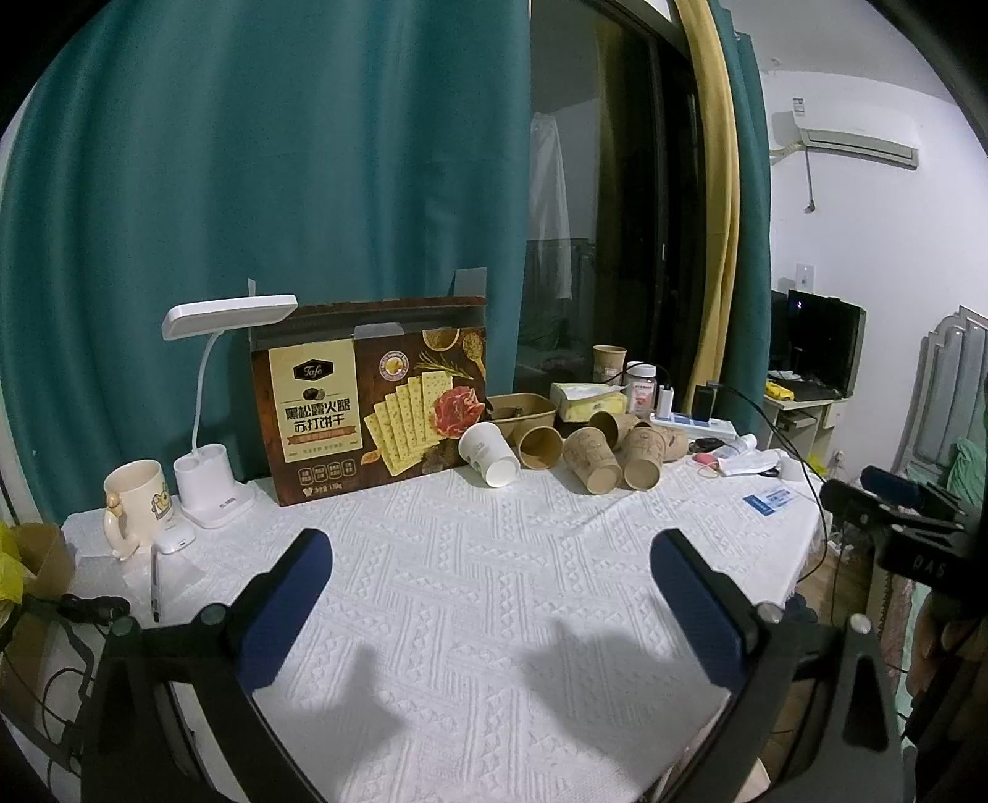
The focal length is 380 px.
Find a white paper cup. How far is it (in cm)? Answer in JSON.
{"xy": [485, 447], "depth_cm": 55.0}
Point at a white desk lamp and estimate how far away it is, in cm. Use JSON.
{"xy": [210, 495], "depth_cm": 41.6}
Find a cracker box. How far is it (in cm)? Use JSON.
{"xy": [368, 394], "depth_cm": 48.9}
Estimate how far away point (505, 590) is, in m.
0.359
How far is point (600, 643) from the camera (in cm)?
29.0
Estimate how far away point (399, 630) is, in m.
0.300
